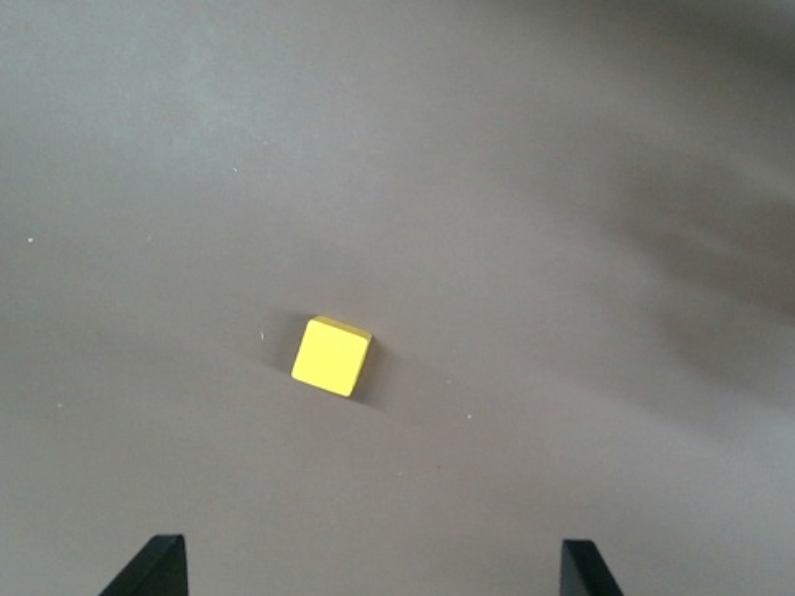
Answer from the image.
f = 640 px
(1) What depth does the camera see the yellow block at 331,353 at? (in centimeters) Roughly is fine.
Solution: 51
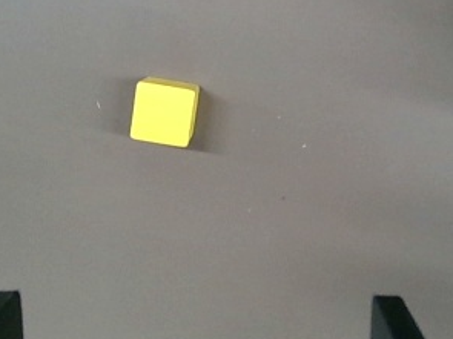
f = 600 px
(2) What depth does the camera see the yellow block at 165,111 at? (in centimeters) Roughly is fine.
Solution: 50
